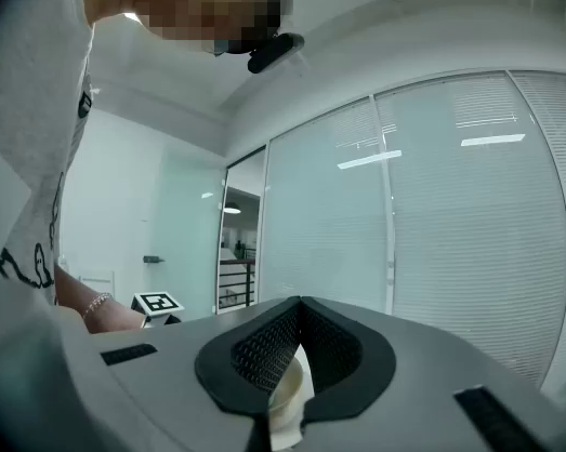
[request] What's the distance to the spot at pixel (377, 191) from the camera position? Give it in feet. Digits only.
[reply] 2.9
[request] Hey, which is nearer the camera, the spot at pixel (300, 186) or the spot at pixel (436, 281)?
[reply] spot at pixel (436, 281)
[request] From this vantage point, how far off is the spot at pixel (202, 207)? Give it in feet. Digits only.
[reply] 6.3
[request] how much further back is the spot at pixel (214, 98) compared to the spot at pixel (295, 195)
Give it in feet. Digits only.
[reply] 2.5
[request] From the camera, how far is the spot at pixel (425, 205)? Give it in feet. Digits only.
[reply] 2.2
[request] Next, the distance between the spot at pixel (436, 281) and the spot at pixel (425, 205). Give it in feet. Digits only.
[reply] 1.3
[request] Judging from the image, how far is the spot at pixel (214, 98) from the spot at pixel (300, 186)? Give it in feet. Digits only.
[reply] 7.2
